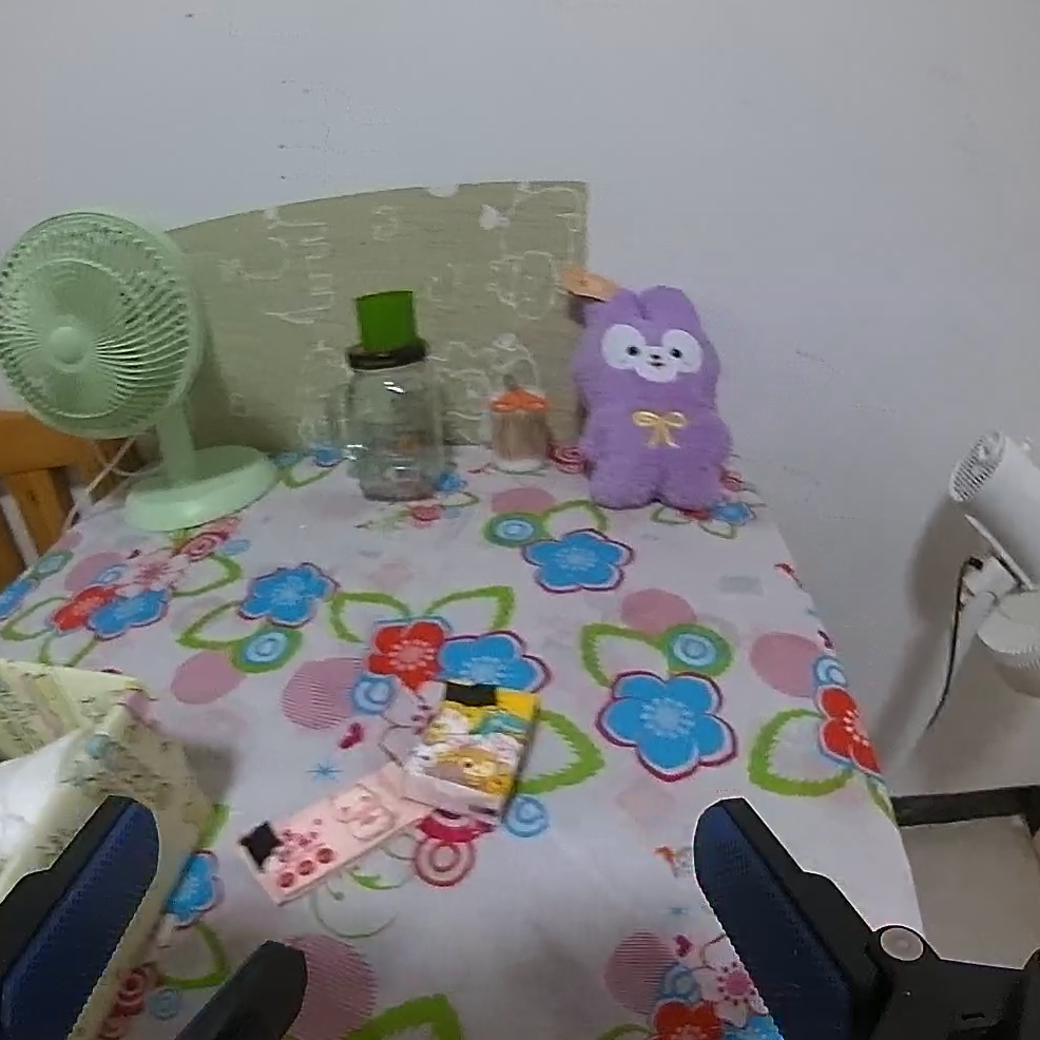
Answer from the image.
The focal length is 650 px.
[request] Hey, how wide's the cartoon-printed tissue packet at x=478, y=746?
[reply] ~5.2 centimeters
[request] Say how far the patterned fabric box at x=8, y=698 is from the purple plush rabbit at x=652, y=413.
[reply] ~51.1 centimeters
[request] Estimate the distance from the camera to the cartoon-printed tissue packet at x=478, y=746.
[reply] ~30.7 centimeters
